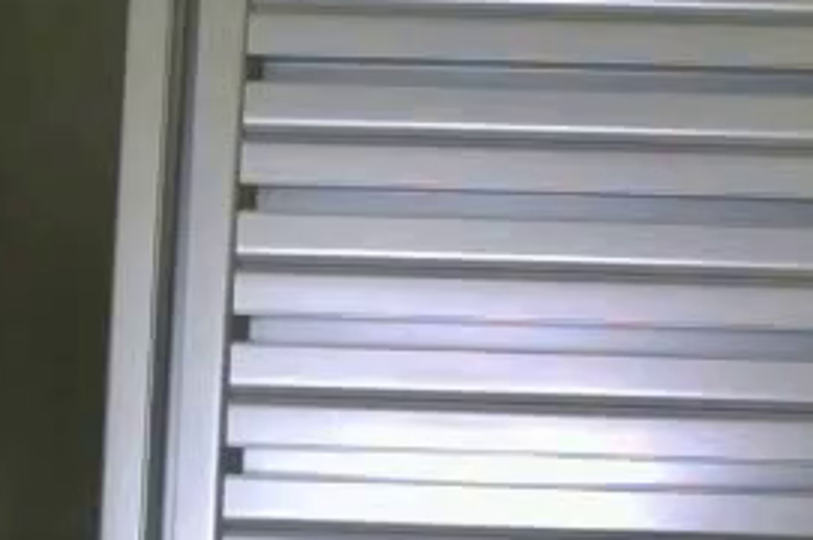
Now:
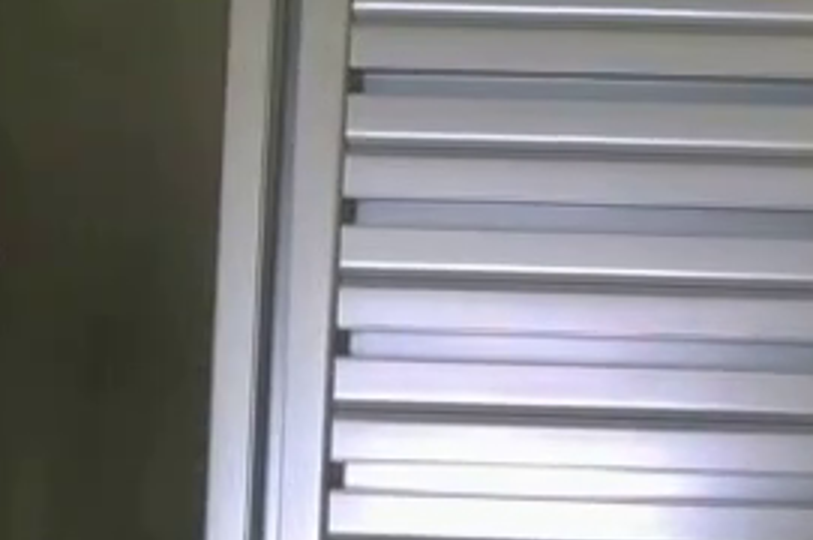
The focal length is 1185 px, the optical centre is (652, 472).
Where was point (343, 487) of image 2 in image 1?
[240, 472]
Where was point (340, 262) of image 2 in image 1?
[236, 248]
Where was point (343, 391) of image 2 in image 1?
[239, 376]
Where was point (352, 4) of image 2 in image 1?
out of view
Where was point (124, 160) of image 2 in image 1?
[94, 162]
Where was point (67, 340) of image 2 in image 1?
[37, 341]
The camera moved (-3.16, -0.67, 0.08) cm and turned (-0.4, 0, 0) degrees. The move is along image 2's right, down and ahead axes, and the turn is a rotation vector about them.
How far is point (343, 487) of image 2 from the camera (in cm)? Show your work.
Match in image 1: (240, 472)
Lens distortion: small
With the camera's turn undone = (240, 472) rotated by (0.4, 0, 0) degrees = (240, 464)
Disparity in x = 240 - 343 = -103 px
Pixels from centre = 240 - 652 = -412 px
Depth = (focal length × move right - pixels from centre × move ahead) / disparity = (1185 × (-3.16) - (-412) × 0.08) / (-103) = (-3744.6 - (-32.96)) / (-103) = -3711.64 / (-103) = 36.0 cm
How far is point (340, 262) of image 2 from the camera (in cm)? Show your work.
Match in image 1: (236, 248)
Lens distortion: small
With the camera's turn undone = (236, 248) rotated by (0.4, 0, 0) degrees = (235, 239)
Disparity in x = 235 - 340 = -105 px
Pixels from centre = 235 - 652 = -417 px
Depth = (focal length × move right - pixels from centre × move ahead) / disparity = (1185 × (-3.16) - (-417) × 0.08) / (-105) = (-3744.6 - (-33.36)) / (-105) = -3711.24 / (-105) = 35.3 cm
